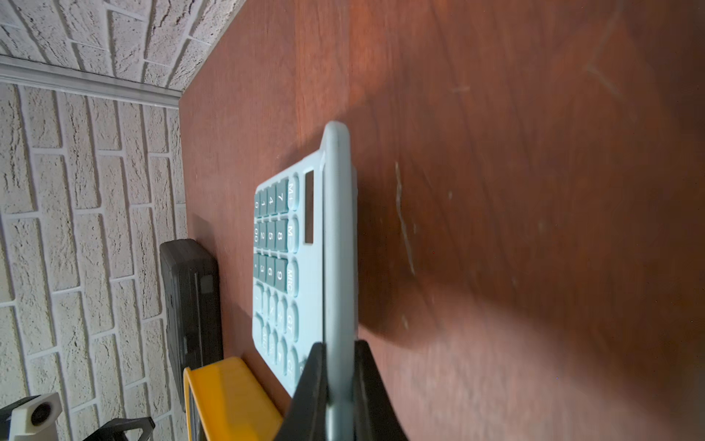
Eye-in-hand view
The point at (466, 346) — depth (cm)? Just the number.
10
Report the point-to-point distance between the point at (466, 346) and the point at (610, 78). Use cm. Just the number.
10
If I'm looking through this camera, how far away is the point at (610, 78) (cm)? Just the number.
7
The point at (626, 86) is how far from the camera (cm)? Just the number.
7
